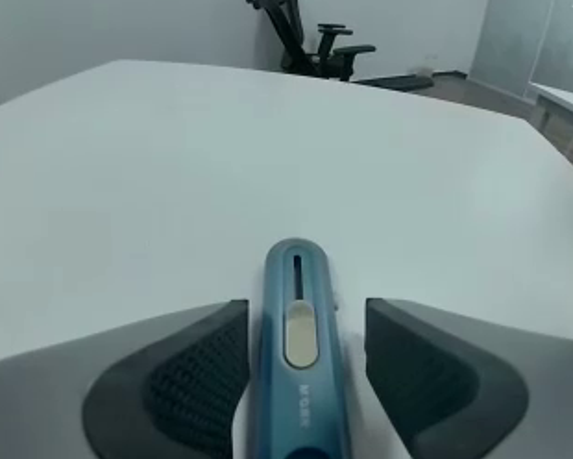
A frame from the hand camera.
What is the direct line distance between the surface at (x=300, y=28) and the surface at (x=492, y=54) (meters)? A straight line from the surface at (x=300, y=28) to the surface at (x=492, y=54) would be 4.096 meters long.
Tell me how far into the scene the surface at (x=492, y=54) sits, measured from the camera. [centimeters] From the lens, the surface at (x=492, y=54) is about 350.4 centimeters away.
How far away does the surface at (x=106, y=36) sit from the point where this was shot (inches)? The camera sees the surface at (x=106, y=36) at a depth of 51.4 inches.
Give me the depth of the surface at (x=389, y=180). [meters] From the lens, the surface at (x=389, y=180) is about 0.218 meters away.
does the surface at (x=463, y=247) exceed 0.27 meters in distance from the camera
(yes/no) no
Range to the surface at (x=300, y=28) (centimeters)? In camera coordinates, the surface at (x=300, y=28) has a depth of 185.6 centimeters.
